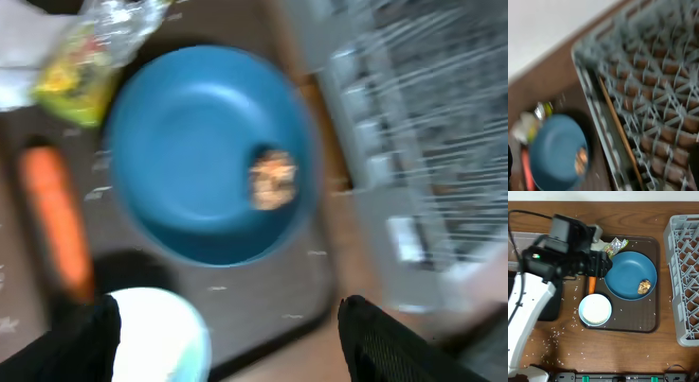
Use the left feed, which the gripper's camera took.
Camera view: the foil wrapper at (92, 53) left or right of the gripper?
1: left
2: right
1

Calculate the tool-frame translation, excluding approach, that aligns the gripper with the white bowl at (160, 340).
1: right: 6.6 cm, up: 19.0 cm
2: right: 6.6 cm, down: 19.0 cm
3: left: 6.6 cm, up: 19.0 cm
4: left: 6.6 cm, down: 19.0 cm
4

which one closer to gripper, the orange carrot at (60, 217) or the dark-blue plate at (198, 148)?
1: the orange carrot
2: the dark-blue plate
1

Determine the axial distance between the fingertips and the white bowl at (160, 340).
1: 15.3 cm
2: 30.3 cm
1

Please estimate how far the foil wrapper at (92, 53) lies ahead of the gripper tips along its pointing axis.
1: 41.8 cm
2: 68.2 cm
3: 15.7 cm
4: 25.6 cm
4

